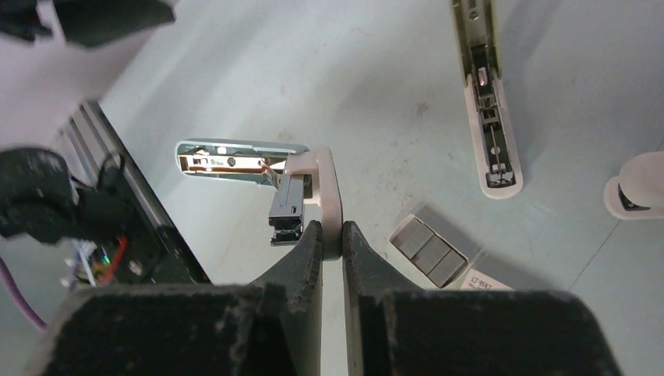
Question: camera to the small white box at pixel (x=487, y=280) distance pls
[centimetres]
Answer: 22.7 cm.

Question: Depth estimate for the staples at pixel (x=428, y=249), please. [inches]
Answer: 10.0 in.

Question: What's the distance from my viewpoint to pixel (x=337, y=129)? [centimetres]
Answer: 34.2 cm.

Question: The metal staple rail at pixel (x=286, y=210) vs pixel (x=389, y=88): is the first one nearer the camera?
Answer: Yes.

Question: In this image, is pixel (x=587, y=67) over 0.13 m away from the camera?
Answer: Yes.

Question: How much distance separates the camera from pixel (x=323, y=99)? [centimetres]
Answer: 36.2 cm.

